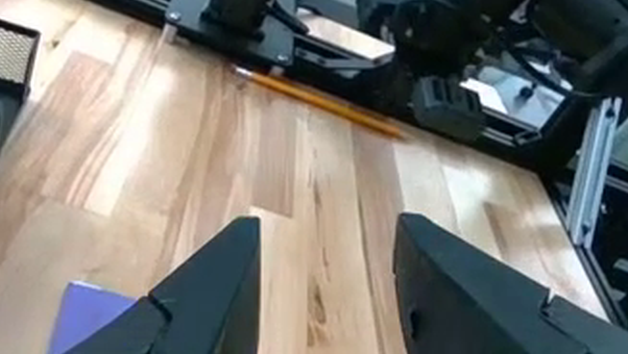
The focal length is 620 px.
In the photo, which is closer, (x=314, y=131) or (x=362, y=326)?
(x=362, y=326)

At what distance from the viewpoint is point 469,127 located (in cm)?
54.3

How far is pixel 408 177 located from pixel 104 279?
0.31 metres

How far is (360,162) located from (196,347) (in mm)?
494

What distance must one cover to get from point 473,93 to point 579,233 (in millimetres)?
186

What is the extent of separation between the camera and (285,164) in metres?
0.50

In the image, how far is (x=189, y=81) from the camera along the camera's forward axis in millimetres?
536

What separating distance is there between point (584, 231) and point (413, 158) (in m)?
0.18

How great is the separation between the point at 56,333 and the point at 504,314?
0.28 meters

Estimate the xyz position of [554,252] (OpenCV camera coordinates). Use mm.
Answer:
(217, 68, 581)

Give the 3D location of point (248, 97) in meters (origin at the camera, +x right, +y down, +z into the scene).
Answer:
(-0.060, -0.072, 0.557)

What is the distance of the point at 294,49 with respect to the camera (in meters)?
0.61

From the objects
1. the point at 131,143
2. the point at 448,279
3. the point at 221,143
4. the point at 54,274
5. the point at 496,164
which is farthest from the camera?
the point at 496,164

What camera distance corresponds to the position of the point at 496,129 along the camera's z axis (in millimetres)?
684

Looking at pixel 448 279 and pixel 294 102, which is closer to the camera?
pixel 448 279

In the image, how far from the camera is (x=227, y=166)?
46.9 cm

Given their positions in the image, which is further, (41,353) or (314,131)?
(314,131)

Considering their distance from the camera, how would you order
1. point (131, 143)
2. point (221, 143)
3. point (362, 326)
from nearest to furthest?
point (362, 326) < point (131, 143) < point (221, 143)

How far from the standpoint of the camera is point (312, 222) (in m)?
0.46

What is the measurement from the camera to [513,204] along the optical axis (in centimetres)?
61.5

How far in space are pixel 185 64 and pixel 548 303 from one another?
1.678 feet

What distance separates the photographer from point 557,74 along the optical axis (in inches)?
19.75

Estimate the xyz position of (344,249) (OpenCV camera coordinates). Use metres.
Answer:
(0.021, 0.051, 0.455)
